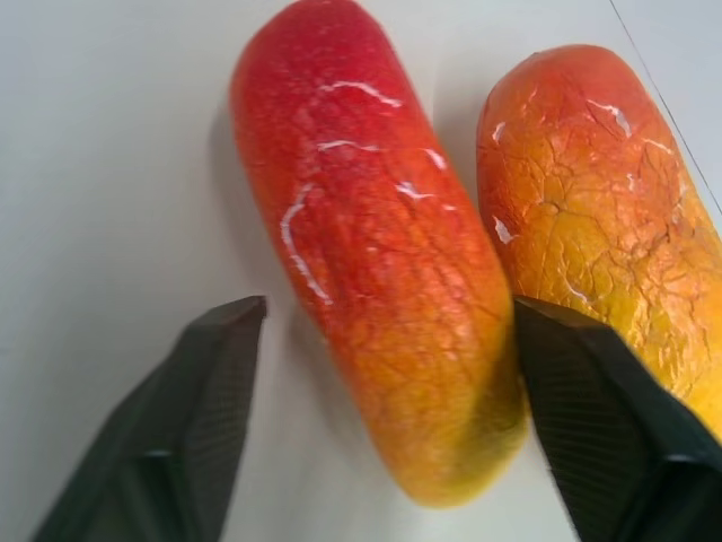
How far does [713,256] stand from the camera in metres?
0.097

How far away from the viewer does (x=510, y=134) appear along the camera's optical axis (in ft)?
0.343

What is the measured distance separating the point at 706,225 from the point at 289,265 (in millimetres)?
94

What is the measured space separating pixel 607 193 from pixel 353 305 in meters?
0.062

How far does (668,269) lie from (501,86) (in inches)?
2.30

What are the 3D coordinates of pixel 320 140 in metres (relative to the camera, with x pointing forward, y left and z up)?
(0.081, 0.006, 0.023)

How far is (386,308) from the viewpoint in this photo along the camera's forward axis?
79mm

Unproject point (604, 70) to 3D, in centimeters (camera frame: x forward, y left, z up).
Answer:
(10.5, -5.9, 4.7)

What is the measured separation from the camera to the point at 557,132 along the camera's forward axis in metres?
0.101

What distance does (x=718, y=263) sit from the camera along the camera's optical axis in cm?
9.7

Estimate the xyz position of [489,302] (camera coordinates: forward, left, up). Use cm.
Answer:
(8.3, -2.5, -0.6)

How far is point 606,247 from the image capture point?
94mm

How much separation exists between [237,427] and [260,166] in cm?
4.8

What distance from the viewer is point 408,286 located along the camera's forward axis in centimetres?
7.8

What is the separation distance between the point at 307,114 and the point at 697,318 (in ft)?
0.296

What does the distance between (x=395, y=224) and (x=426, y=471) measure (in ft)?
0.159

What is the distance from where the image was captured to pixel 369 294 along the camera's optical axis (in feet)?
0.260

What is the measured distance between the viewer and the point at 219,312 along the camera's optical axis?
0.264 ft
